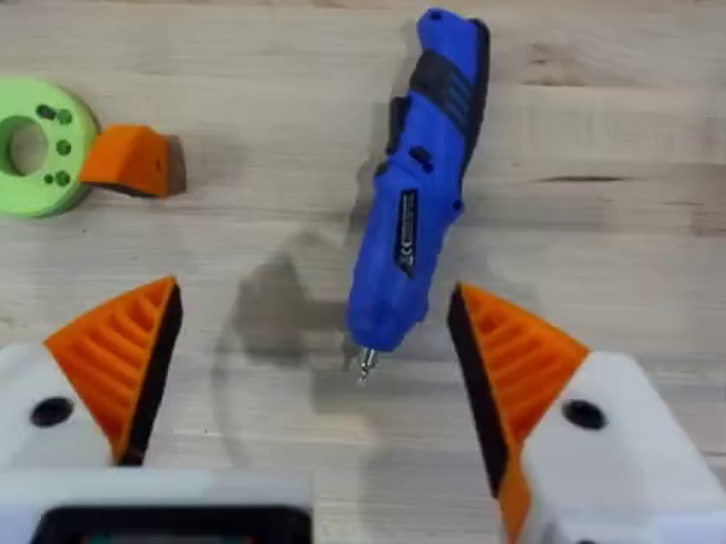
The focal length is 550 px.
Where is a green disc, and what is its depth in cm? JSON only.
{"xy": [17, 103], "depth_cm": 34.4}
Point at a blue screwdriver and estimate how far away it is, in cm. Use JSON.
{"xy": [437, 114], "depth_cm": 31.7}
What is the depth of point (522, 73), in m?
0.351
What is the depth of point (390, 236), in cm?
31.6
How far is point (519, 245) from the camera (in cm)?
35.4
